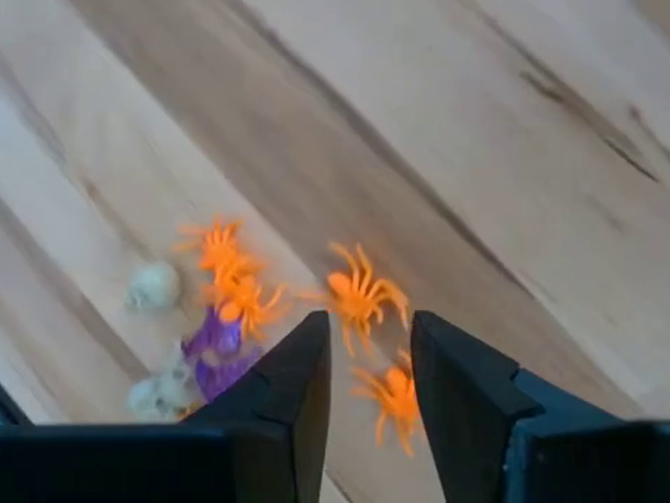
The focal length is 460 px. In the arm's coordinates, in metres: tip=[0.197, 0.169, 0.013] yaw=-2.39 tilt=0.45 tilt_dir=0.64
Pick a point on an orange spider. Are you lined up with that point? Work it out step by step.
Orange spider: at (355, 299)
Going straight down, the gripper lands at: (405, 295)
Gap right in the picture: about -0.015 m
Gap up in the picture: about -0.004 m
Picture right, in the arm's axes = (cos(yaw), sin(yaw)) = (cos(-2.39), sin(-2.39)) = (-0.731, -0.683)
Picture up, in the arm's axes = (-sin(yaw), cos(yaw)) = (0.683, -0.731)
Move = gap right * picture right + gap up * picture up = -0.015 * (-0.731, -0.683) + (-0.004) * (0.683, -0.731) = (0.008, 0.013) m
New position = tip + move = (0.197, 0.169) + (0.008, 0.013) = (0.205, 0.182) m
Distance to move = sqrt(0.008^2 + 0.013^2) = 0.015 m
Lined up (within 0.02 m)? 0.015 < 0.02, so yes
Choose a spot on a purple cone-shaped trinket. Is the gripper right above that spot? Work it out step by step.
Purple cone-shaped trinket: at (218, 336)
Going straight down, the gripper lands at: (405, 295)
Gap right in the picture: about -0.062 m
Gap up in the picture: about -0.024 m
Picture right, in the arm's axes = (cos(yaw), sin(yaw)) = (cos(-2.39), sin(-2.39)) = (-0.731, -0.683)
Picture up, in the arm's axes = (-sin(yaw), cos(yaw)) = (0.683, -0.731)
Move = gap right * picture right + gap up * picture up = -0.062 * (-0.731, -0.683) + (-0.024) * (0.683, -0.731) = (0.029, 0.060) m
New position = tip + move = (0.197, 0.169) + (0.029, 0.060) = (0.226, 0.229) m
Distance to move = sqrt(0.029^2 + 0.060^2) = 0.067 m
Lined up (within 0.02 m)? 0.067 >= 0.02, so no
